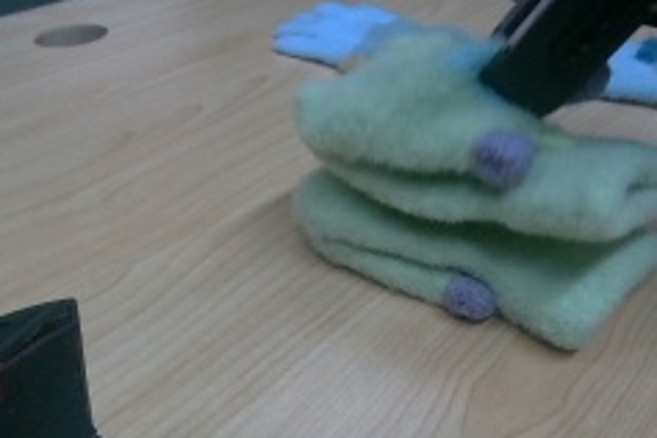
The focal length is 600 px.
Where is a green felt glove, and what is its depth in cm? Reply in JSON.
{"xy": [478, 270], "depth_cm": 18.5}
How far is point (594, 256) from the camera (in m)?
0.179
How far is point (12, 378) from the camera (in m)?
0.071
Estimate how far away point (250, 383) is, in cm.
17.1
